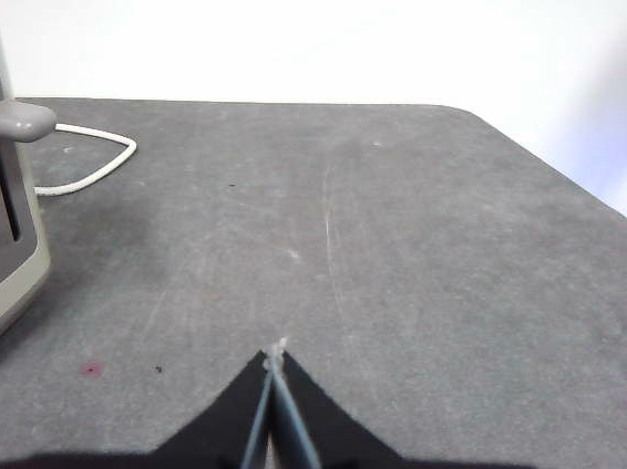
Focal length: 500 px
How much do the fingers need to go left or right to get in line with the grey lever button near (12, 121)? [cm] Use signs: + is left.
+12.4

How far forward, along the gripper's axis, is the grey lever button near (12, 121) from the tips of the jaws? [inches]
4.9

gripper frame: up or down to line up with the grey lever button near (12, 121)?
up

